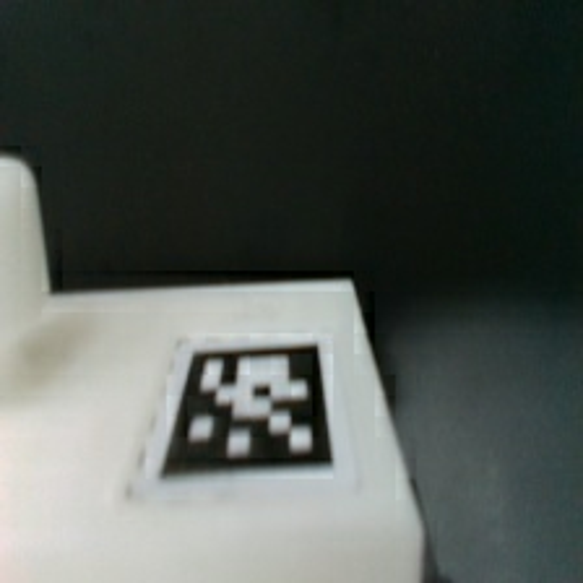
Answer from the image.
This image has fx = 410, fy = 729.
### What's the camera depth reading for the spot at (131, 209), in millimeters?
About 83 mm

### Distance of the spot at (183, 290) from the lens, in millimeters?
About 85 mm

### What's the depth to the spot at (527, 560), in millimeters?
About 94 mm

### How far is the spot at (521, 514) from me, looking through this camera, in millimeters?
About 92 mm

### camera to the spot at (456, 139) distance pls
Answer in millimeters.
About 78 mm

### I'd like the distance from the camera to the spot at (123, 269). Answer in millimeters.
About 85 mm

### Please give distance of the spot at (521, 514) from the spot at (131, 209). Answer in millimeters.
About 92 mm

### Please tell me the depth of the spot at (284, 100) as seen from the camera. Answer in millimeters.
About 78 mm

